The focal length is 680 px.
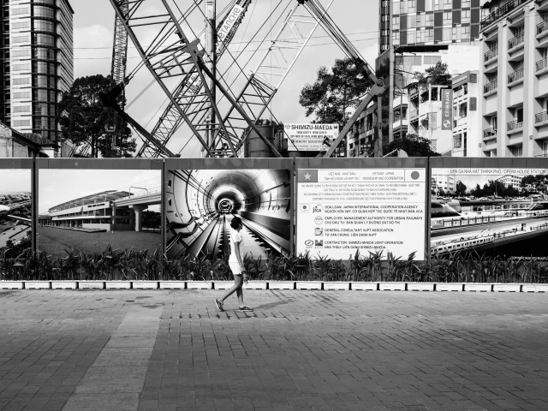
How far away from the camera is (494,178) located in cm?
1691

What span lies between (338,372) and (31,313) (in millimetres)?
6318

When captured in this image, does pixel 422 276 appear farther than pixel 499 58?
No

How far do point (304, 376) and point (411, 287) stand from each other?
30.6 ft

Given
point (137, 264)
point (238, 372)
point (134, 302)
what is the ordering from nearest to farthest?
1. point (238, 372)
2. point (134, 302)
3. point (137, 264)

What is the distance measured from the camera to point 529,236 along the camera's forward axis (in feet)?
55.6

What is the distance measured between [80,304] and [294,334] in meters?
4.99

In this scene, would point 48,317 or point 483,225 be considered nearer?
point 48,317

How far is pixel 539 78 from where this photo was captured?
4767cm

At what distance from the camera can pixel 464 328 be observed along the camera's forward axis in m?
10.5

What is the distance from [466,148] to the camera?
62.5 meters

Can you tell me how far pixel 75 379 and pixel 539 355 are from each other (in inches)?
213

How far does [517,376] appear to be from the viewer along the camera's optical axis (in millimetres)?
7233

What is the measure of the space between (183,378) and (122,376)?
63 centimetres

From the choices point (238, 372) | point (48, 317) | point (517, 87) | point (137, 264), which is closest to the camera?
point (238, 372)

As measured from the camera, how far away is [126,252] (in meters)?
16.4

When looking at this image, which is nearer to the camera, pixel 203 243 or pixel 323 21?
pixel 203 243

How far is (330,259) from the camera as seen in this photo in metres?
16.5

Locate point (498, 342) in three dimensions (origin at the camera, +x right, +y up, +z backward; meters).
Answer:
(3.00, -1.83, -9.29)

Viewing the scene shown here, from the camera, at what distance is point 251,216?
1687 centimetres

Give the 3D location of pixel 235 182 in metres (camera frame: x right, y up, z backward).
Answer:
(-0.94, 0.56, -16.82)

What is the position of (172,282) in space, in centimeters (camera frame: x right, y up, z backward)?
(-231, -175, -1550)

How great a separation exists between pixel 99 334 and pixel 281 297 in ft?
17.7
